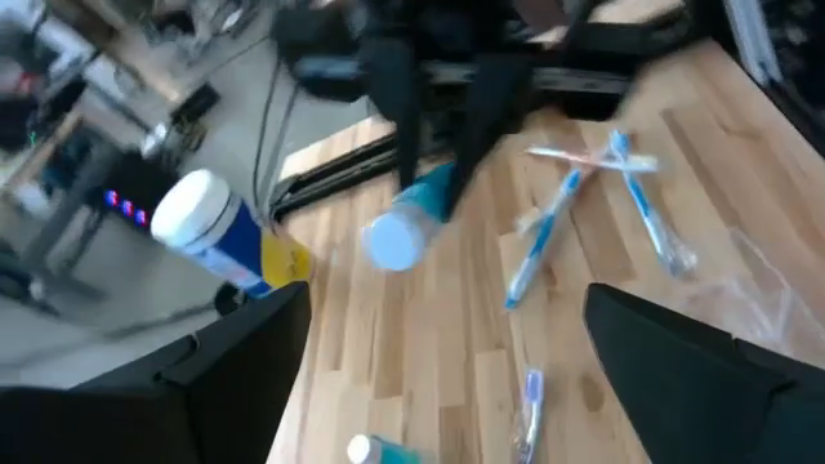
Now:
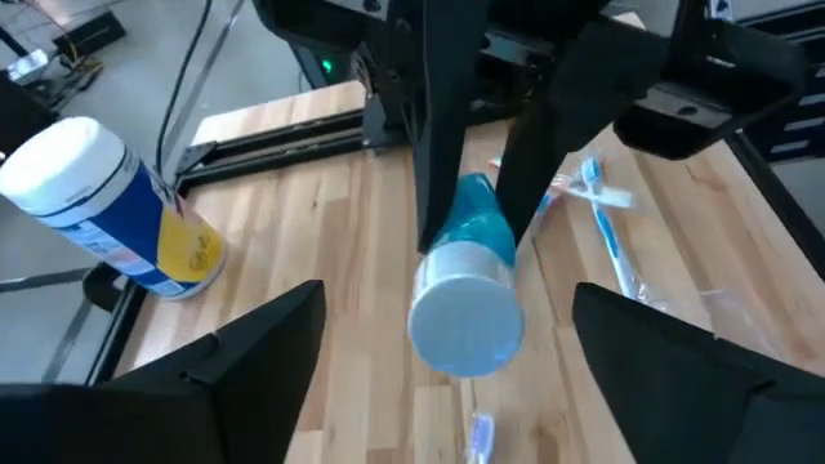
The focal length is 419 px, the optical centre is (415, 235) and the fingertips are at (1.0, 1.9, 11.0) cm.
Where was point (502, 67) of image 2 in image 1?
[460, 84]
